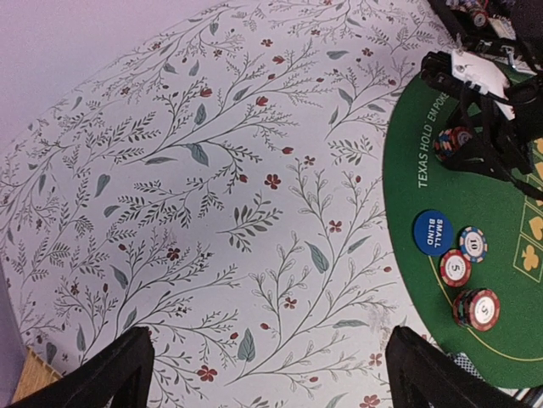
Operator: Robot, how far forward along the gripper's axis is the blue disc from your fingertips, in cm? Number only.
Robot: 16.6
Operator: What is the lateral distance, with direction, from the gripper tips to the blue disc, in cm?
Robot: right: 16.9
